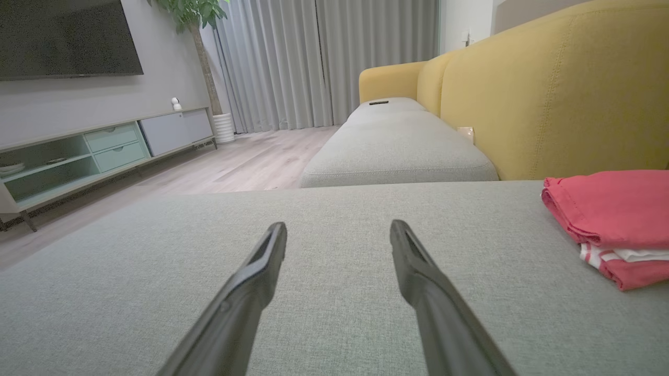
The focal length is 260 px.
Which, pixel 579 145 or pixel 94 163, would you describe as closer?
pixel 579 145

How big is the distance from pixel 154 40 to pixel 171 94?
0.542 m

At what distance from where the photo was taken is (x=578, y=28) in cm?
45.6

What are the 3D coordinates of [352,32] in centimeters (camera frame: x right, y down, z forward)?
(22.6, -230.3, 330.7)

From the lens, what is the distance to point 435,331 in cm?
6.6

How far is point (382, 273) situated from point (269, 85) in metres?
4.124

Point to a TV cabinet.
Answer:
(105,149)

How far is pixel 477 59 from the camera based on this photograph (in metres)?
0.891

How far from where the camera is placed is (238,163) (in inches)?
93.06

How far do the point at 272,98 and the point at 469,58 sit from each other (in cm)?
338.7

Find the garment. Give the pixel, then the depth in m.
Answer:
[611, 222], 0.239 m

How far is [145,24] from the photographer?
2519mm

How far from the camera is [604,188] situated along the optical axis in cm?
27.4

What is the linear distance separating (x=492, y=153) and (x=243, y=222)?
717 mm

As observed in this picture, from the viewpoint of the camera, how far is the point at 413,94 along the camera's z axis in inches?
104.46

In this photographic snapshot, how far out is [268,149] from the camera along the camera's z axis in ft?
9.164

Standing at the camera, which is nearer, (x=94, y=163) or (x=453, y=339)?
(x=453, y=339)

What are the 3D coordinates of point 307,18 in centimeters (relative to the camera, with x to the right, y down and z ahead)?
(-35.5, -250.2, 331.6)

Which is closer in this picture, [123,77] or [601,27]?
[601,27]
